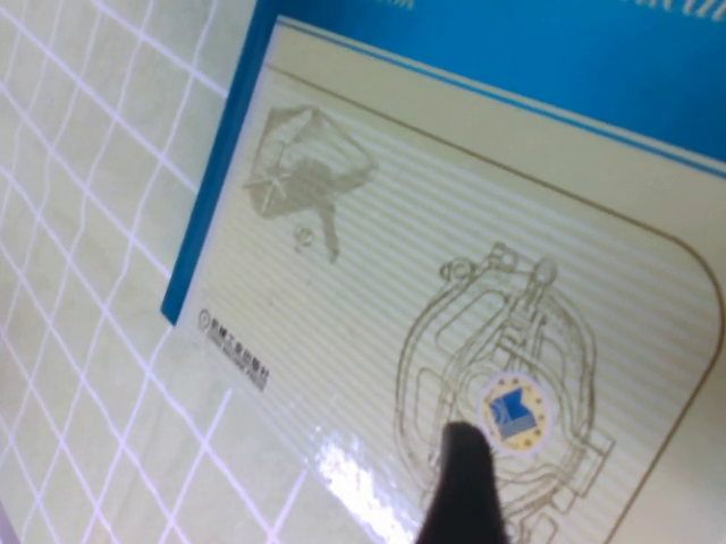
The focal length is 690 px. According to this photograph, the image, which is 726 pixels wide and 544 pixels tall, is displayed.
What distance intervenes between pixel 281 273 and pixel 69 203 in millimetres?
188

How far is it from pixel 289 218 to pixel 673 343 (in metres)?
0.12

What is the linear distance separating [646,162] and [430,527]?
91 millimetres

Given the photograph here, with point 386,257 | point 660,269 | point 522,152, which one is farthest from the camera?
point 386,257

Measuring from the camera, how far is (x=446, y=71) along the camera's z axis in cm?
17.4

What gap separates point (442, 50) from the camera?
0.572 feet

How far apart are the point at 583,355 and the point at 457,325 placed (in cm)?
3.3

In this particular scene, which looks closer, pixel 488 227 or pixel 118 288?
pixel 488 227

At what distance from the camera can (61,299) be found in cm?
35.7

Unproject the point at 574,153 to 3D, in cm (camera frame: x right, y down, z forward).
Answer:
(4.6, -2.9, 14.9)

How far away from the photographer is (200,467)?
0.886 ft

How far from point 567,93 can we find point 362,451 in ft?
0.35

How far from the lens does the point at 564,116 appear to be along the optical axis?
15.1cm

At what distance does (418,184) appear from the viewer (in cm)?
18.0

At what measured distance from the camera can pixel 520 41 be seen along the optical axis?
6.27 inches

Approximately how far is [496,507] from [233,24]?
234mm

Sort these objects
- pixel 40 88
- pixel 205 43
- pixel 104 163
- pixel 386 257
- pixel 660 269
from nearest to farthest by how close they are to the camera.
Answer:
pixel 660 269 → pixel 386 257 → pixel 205 43 → pixel 104 163 → pixel 40 88

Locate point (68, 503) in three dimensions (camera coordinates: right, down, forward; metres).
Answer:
(-0.143, 0.107, 0.342)

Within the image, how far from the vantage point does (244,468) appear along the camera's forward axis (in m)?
0.25

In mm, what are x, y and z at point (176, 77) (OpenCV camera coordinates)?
(-78, -89, 296)

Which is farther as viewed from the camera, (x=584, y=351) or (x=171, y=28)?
(x=171, y=28)

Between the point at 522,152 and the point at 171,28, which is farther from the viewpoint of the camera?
the point at 171,28

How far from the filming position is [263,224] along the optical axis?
8.93 inches
